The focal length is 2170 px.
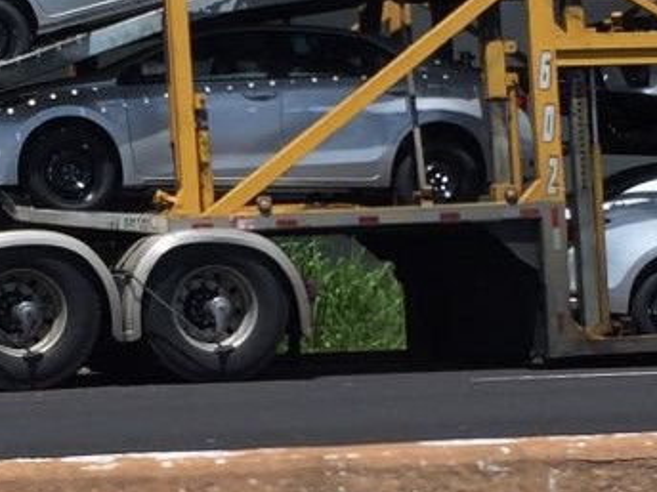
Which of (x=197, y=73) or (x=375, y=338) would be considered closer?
(x=197, y=73)

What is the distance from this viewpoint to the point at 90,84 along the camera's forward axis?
14.6 metres

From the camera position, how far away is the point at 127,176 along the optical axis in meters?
14.6

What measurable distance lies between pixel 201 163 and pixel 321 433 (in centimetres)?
335

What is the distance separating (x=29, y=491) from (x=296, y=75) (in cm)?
1023

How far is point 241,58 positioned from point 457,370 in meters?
2.87

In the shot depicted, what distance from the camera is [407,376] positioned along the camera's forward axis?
50.4ft

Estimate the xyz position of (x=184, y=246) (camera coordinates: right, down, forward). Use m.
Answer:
(-0.94, 0.01, 14.07)

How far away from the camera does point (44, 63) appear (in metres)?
14.4

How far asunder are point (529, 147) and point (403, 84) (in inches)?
39.5

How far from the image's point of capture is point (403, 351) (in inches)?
719

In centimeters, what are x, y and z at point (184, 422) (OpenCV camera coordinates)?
(-79, 97, 1193)

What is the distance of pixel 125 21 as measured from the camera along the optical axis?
14.6 meters

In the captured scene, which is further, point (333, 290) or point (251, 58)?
point (333, 290)

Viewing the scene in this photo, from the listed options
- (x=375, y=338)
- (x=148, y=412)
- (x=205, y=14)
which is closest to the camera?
(x=148, y=412)

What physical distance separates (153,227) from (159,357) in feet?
2.84

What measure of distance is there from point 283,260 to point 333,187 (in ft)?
2.84

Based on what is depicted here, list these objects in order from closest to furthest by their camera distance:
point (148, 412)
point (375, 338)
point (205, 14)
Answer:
point (148, 412) → point (205, 14) → point (375, 338)

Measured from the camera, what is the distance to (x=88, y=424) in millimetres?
11780

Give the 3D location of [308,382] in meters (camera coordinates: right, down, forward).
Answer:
(-0.14, 0.93, 14.86)

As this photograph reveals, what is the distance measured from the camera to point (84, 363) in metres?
14.6

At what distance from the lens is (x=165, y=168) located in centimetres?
1472

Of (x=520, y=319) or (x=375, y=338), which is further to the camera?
(x=375, y=338)
